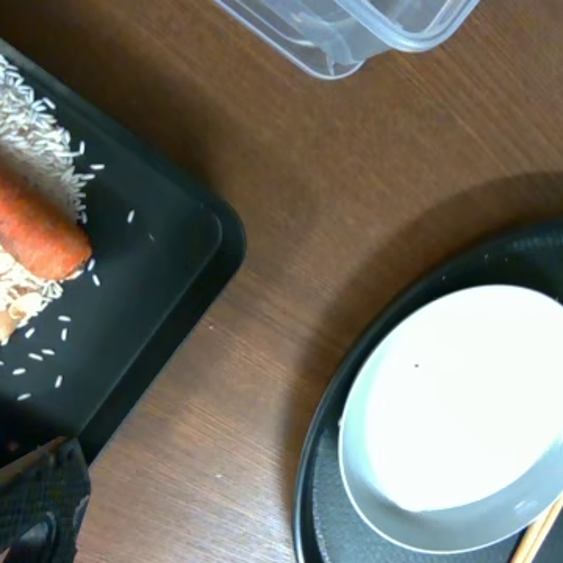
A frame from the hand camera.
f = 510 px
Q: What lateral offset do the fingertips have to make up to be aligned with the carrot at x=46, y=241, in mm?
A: left 131 millimetres
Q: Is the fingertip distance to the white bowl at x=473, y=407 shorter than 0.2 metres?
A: nope
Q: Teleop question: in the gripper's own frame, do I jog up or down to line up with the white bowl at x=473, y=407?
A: down
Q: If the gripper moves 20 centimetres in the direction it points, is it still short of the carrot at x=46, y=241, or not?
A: nope
